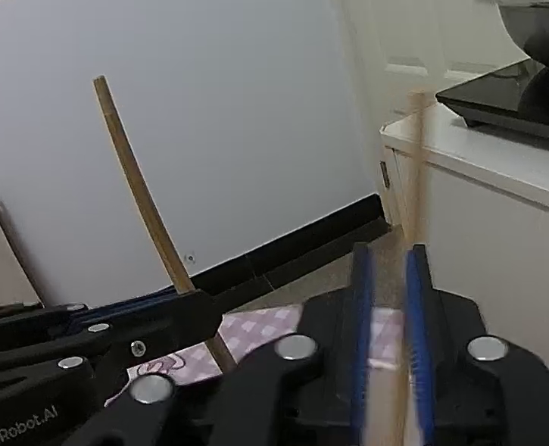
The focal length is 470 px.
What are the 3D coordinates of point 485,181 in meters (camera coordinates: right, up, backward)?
(0.200, 0.037, -0.416)

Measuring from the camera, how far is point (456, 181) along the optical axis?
18.26 inches

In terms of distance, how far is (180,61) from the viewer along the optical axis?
1473 mm

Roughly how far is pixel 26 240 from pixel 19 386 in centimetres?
163.5

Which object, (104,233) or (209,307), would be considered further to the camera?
(104,233)

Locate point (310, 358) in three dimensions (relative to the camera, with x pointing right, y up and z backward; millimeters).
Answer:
(6, -25, -83)

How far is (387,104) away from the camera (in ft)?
4.943

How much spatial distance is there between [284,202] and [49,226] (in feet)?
2.872

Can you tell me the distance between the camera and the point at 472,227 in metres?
0.466

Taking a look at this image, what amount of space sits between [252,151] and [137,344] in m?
1.546

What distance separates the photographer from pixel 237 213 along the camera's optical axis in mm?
1723

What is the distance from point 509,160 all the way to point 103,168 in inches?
54.30

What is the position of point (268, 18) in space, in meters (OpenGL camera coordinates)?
(-0.041, 0.689, -1.502)

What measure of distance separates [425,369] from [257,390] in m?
0.030

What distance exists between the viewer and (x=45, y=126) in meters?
1.407

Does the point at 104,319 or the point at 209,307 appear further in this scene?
the point at 209,307

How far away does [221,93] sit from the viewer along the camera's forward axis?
155.1 centimetres

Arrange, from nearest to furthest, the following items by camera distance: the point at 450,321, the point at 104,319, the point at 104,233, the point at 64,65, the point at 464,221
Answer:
the point at 450,321, the point at 104,319, the point at 464,221, the point at 64,65, the point at 104,233

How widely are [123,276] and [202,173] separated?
484mm

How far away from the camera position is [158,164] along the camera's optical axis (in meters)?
1.571

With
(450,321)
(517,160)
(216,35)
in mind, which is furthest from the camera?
(216,35)

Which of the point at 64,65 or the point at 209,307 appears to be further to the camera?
the point at 64,65

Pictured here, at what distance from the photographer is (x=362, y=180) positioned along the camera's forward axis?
1837mm
